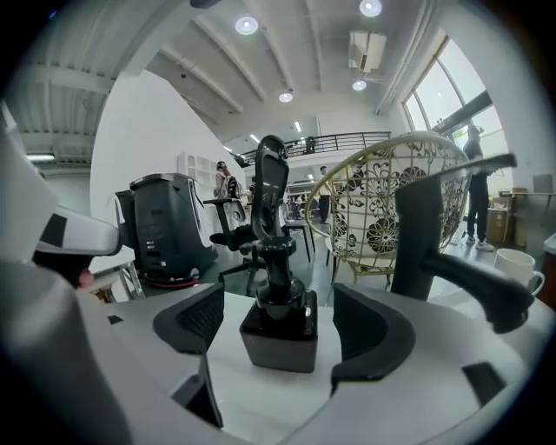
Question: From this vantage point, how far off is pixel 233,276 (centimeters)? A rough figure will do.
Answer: About 117 cm.

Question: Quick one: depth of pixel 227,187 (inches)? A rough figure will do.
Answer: It's roughly 84 in from the lens.

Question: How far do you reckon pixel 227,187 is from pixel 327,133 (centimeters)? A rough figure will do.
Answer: It comes to 504 cm.

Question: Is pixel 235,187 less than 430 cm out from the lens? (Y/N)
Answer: Y.

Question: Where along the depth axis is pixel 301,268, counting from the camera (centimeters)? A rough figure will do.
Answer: Roughly 127 cm from the viewpoint.

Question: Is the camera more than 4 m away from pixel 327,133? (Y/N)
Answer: Y.

